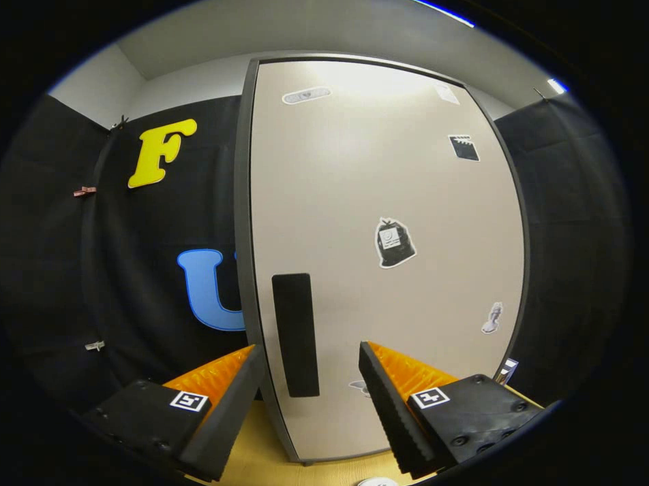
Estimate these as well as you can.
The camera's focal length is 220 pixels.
1. Is the surface at (156, 114) nearer to the point the photo was taken from than the surface at (414, 345)? Return a boolean.
False
2. Compare the depth of the surface at (417, 280) and the surface at (204, 101). Which is farther?
The surface at (204, 101).
3. Along the viewing direction, how far away is the shoe cabinet door at (388, 271)?
Roughly 202 millimetres.
4. What's the depth to the surface at (226, 329)?
Roughly 603 millimetres.
5. the depth at the surface at (323, 287)?
Roughly 198 millimetres.
6. How far is the surface at (438, 342) from where the picture was taken?
Roughly 204 millimetres.
7. Any idea how far the shoe cabinet door at (388, 271) is from the surface at (438, 342)?
Roughly 119 millimetres.
